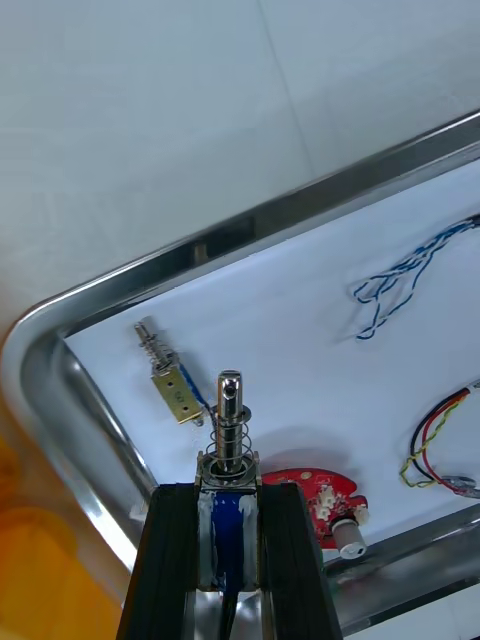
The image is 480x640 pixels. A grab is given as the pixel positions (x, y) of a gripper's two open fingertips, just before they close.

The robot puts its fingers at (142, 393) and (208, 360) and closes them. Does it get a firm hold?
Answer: Yes

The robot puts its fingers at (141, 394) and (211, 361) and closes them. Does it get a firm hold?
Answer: Yes

